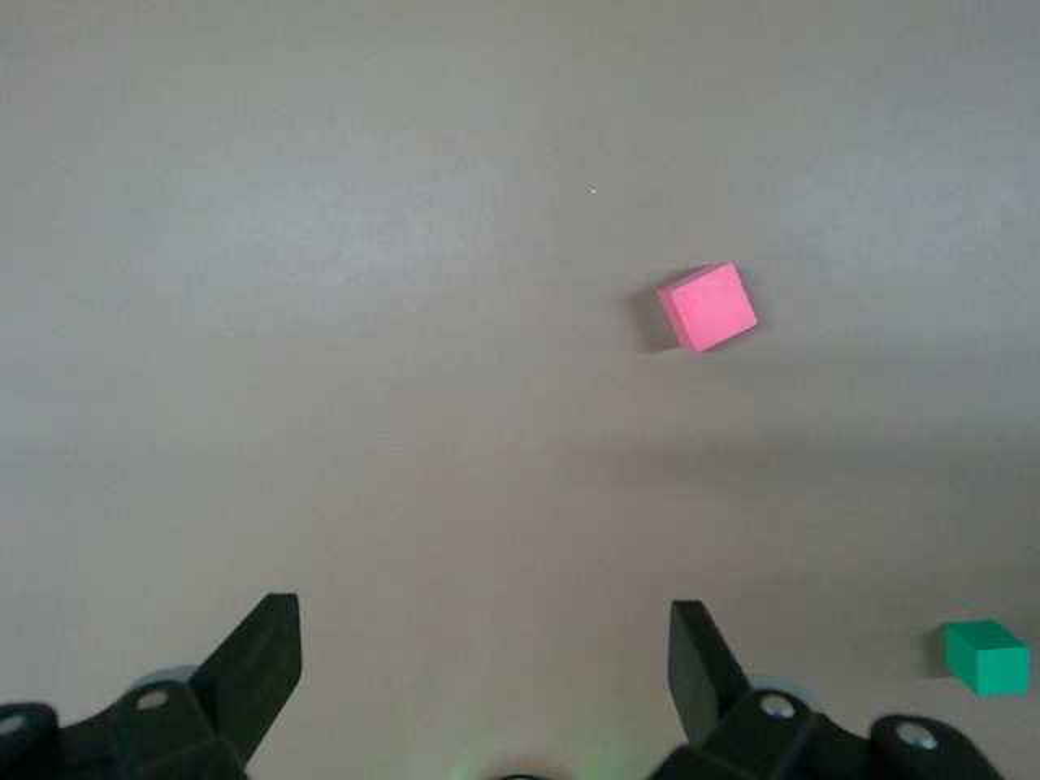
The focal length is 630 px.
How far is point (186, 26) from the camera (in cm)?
57.7
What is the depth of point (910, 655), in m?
0.66
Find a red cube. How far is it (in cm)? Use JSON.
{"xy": [710, 307], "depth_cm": 55.0}
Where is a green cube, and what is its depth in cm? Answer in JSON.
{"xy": [987, 658], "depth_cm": 60.8}
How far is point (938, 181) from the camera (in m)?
0.58
